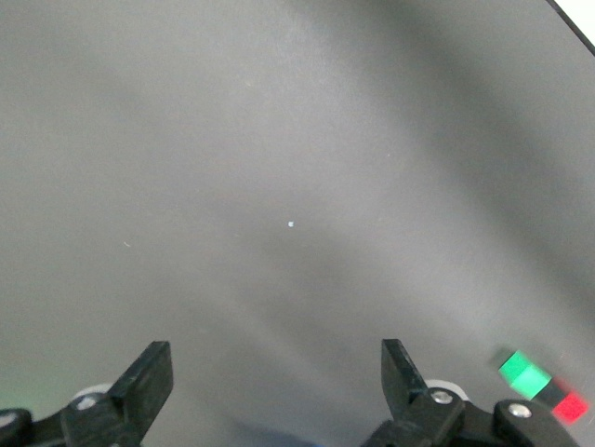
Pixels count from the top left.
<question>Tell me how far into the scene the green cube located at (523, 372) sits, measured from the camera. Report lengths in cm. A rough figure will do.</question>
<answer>approx. 48 cm</answer>
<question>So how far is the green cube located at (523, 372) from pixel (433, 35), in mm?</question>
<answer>approx. 445 mm</answer>
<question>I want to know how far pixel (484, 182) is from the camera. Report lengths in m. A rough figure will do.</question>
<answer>approx. 0.45 m</answer>
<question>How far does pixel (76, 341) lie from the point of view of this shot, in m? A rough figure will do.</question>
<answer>approx. 0.52 m</answer>
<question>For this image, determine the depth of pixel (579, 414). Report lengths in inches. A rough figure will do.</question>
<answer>approx. 20 in</answer>
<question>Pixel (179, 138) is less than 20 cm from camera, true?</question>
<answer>no</answer>
